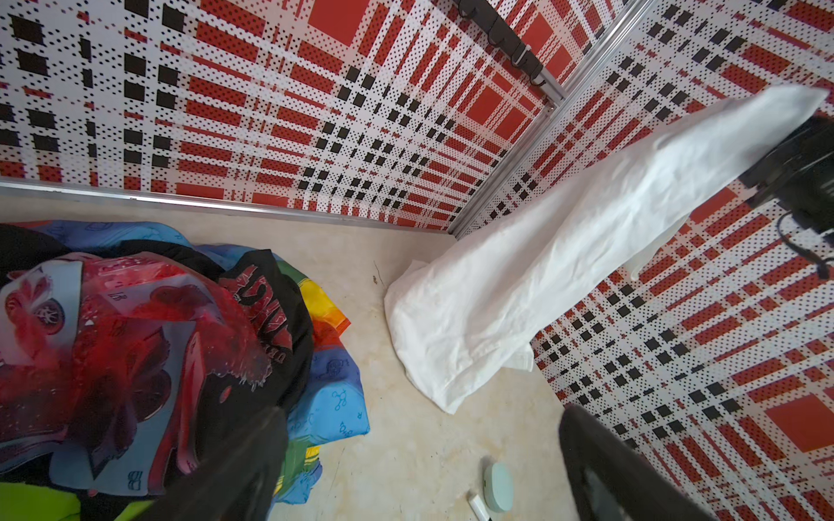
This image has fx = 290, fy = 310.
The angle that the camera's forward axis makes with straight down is 57°.
